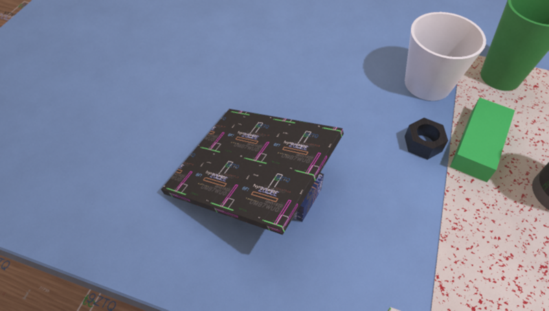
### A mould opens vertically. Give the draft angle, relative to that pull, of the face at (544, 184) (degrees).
0 deg

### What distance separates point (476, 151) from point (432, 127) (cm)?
5.3 cm

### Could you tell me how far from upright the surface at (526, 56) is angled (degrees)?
6 deg

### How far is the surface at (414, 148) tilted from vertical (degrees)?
0 deg

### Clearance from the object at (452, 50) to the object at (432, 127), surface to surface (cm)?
4.5 cm

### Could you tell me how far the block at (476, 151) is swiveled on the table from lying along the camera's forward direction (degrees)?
29 deg

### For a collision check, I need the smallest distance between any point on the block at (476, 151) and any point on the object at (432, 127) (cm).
1.3 cm

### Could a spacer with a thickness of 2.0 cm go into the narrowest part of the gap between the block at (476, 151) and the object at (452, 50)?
yes

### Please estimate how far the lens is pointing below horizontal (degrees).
54 deg

